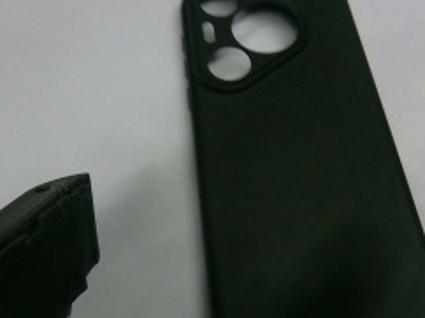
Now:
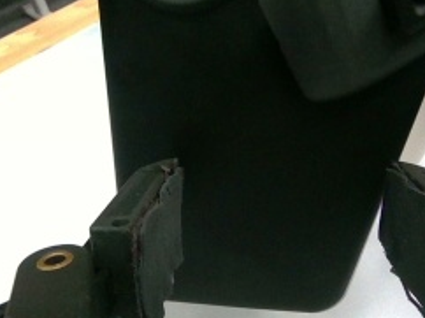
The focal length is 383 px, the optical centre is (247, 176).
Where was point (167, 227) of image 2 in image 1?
on the gripper
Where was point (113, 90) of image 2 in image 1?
moved
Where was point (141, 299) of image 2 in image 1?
on the gripper
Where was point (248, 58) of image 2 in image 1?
moved
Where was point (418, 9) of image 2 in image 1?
moved
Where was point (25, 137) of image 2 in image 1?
out of view
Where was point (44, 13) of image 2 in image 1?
out of view
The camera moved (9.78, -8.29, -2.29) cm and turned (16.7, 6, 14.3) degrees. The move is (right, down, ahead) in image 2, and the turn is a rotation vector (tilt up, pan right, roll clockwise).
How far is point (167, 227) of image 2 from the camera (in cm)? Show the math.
Match in image 1: it moves with the camera, so can't triangulate
Depth by eye ≈ 8.8 cm
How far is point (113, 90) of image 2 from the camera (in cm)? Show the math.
Match in image 1: it moved, so can't triangulate
Depth by eye ≈ 9.0 cm
